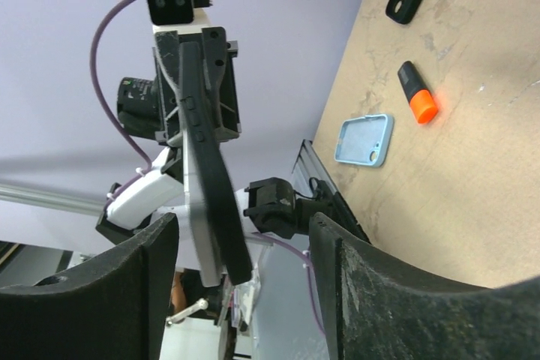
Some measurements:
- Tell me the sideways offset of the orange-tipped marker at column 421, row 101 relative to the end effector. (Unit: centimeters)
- right: 20.1 centimeters
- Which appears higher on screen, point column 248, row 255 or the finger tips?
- the finger tips
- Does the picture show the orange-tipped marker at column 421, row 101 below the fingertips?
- no
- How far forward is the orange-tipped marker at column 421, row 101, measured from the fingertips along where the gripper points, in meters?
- approx. 0.226 meters
